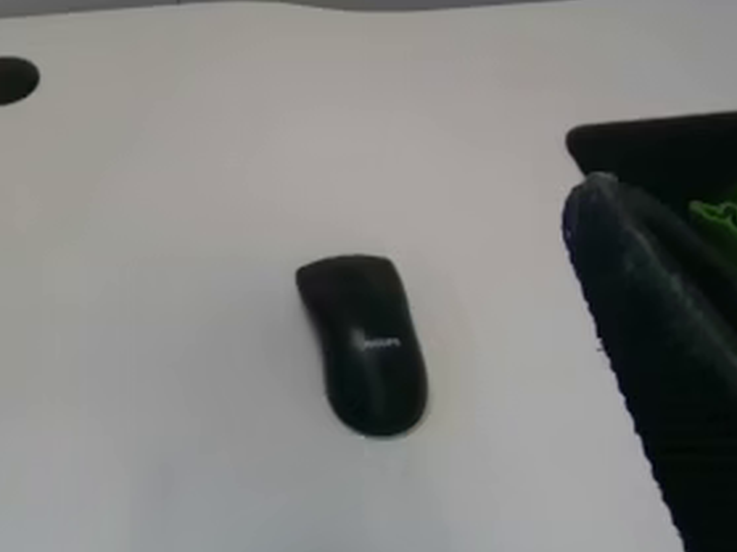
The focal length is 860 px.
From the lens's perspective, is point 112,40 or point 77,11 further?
point 77,11

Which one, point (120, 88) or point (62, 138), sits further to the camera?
point (120, 88)

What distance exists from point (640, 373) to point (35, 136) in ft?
1.775

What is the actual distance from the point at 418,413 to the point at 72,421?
18.4 cm

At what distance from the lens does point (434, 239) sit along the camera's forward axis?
56.2 centimetres

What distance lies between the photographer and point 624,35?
72.5 centimetres

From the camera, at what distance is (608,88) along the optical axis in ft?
2.230

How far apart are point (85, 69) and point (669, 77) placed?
443 millimetres

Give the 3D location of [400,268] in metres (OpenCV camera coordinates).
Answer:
(0.017, -0.005, 0.543)

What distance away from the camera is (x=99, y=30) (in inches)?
25.86

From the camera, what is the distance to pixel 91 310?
0.486m

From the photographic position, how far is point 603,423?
0.495 m

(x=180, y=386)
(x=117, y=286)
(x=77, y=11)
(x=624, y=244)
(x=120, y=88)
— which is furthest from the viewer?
(x=77, y=11)

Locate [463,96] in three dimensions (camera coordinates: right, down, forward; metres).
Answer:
(0.067, -0.133, 0.655)

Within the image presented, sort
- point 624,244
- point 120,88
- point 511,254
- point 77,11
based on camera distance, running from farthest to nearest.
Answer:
point 77,11
point 120,88
point 511,254
point 624,244

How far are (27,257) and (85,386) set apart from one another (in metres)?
0.103

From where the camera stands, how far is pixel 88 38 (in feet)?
2.124

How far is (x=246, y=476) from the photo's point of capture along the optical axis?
439mm

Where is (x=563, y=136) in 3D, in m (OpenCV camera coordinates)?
(0.133, -0.100, 0.641)

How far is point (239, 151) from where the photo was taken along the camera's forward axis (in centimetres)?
58.7

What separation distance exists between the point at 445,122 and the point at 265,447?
0.959 feet

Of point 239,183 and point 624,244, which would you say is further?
point 239,183

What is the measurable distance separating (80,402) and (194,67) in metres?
0.302
